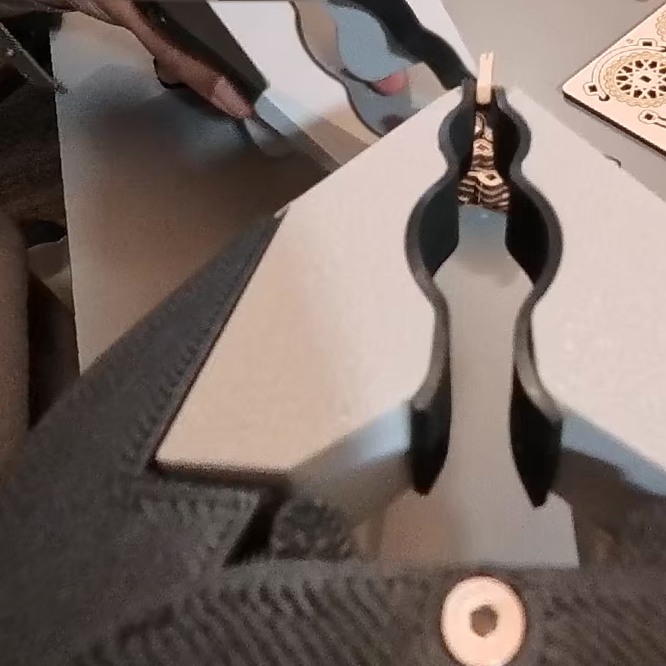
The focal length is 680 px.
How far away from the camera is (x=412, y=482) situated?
3.22 inches

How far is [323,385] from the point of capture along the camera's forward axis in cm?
7.8

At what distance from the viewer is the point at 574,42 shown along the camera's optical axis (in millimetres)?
273

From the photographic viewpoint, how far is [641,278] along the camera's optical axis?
0.080m

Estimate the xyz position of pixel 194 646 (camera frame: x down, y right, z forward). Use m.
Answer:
(0.021, -0.008, 0.059)

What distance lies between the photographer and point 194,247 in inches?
11.02

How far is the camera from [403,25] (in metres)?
0.244

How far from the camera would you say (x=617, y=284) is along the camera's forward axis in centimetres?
8.0

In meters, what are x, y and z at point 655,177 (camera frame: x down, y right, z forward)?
(-0.055, 0.118, 0.230)

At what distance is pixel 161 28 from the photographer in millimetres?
212

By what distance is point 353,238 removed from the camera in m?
0.093
